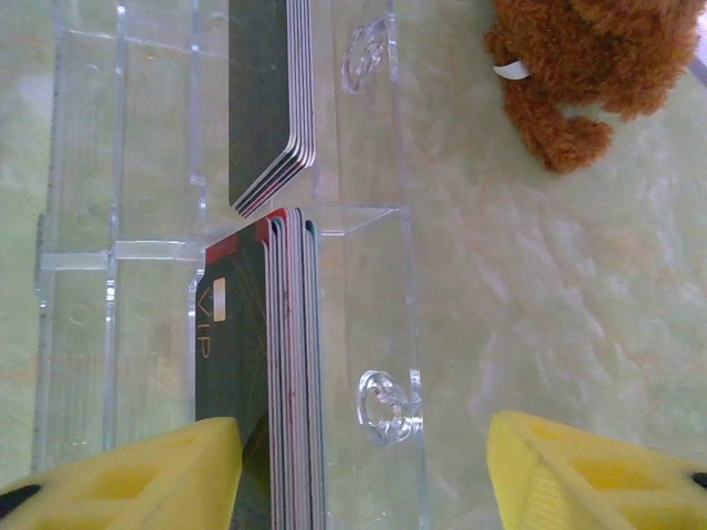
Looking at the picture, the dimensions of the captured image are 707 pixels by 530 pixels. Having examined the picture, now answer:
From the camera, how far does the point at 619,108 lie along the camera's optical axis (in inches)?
8.44

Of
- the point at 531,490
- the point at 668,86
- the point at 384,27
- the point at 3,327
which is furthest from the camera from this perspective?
the point at 384,27

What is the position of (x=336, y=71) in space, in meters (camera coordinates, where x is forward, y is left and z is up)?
(0.214, 0.010, 0.097)

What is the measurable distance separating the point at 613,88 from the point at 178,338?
0.23 metres

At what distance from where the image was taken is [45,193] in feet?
0.54

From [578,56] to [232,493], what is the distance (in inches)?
9.30

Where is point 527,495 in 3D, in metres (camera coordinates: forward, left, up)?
(0.073, -0.029, -0.040)

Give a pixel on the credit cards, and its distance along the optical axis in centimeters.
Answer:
(270, 377), 8.9 centimeters

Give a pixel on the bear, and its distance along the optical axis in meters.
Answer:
[584,66], 0.211 meters

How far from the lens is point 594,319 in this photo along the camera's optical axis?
24.3 cm

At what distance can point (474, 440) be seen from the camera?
20.7 cm

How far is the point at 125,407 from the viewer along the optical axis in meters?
0.16

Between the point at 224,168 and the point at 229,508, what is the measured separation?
14.1 centimetres

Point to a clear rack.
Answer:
(375, 220)

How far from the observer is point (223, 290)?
114mm

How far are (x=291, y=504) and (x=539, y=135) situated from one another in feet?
0.74

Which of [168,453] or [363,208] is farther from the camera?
[363,208]

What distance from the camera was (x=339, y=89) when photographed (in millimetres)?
213

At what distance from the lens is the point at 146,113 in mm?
181

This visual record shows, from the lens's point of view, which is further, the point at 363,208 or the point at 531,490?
the point at 363,208
